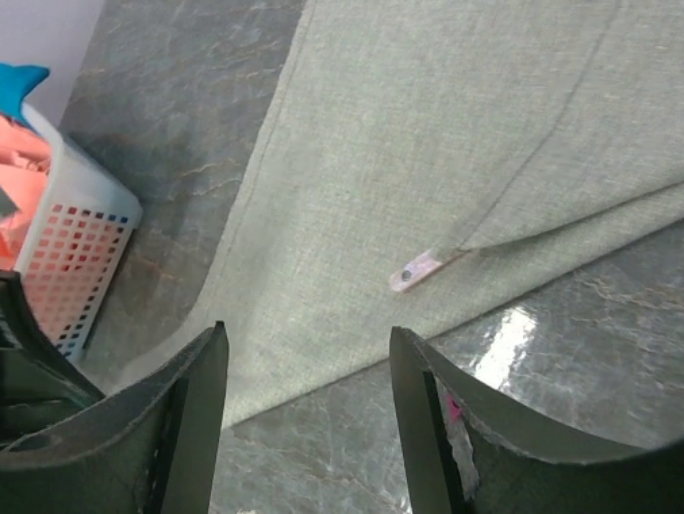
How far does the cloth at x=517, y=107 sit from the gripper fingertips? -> 20.1 centimeters
